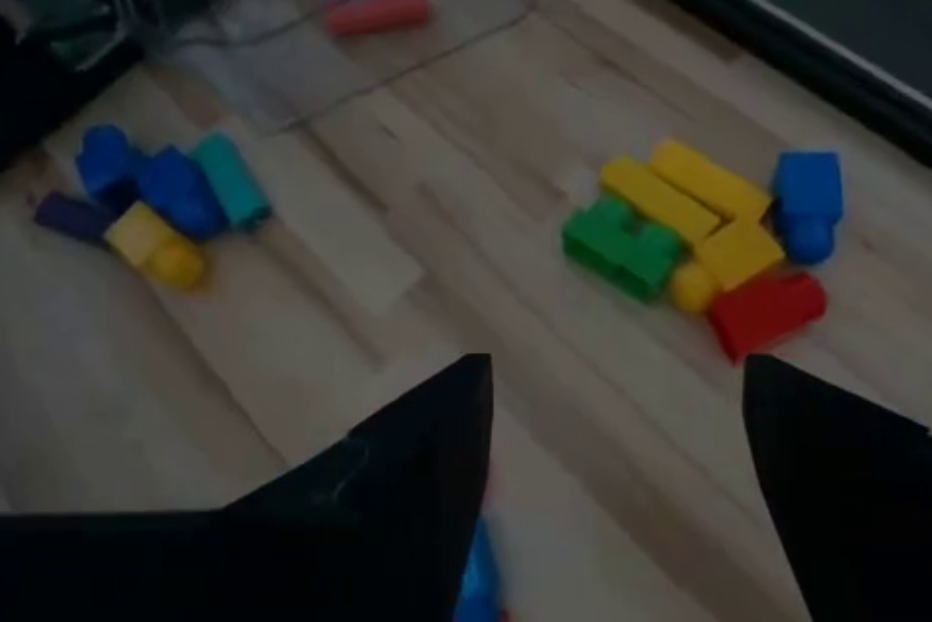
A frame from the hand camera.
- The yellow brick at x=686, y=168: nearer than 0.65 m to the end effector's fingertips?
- Yes
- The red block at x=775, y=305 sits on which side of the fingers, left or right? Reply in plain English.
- It's right for the red block at x=775, y=305.
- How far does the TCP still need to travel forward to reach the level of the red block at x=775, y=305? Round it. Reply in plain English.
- It's 0.21 m.
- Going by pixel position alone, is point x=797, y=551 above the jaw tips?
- No.
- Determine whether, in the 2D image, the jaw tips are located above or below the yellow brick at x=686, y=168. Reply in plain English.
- The jaw tips appear below the yellow brick at x=686, y=168 in the 2D image.
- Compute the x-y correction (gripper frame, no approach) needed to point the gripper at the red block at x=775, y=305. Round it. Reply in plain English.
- Shift 0.10 m right and 0.08 m down.
